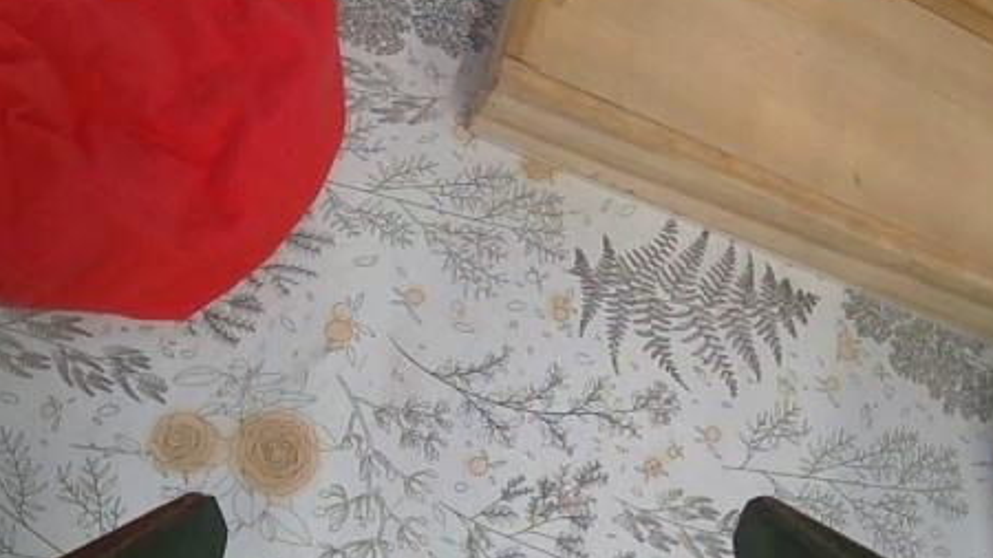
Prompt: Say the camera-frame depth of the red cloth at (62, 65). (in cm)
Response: Approx. 36.3 cm

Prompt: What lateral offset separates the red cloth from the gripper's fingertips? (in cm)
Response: Left 18.1 cm

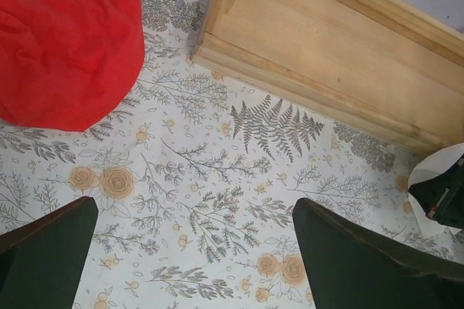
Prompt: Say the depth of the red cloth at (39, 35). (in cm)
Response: Approx. 36.8 cm

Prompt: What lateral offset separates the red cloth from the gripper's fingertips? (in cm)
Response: Left 17.9 cm

